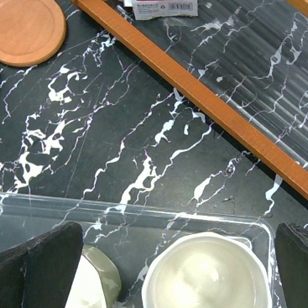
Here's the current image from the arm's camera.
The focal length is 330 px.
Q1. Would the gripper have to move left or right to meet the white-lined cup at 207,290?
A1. right

